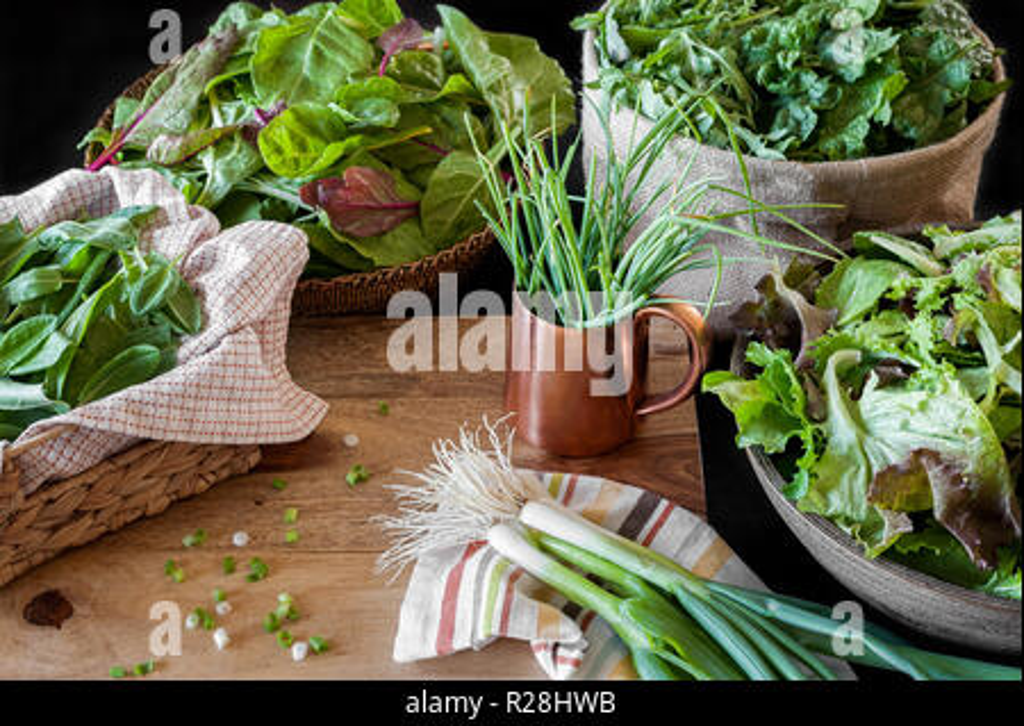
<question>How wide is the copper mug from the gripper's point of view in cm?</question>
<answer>13.3cm</answer>
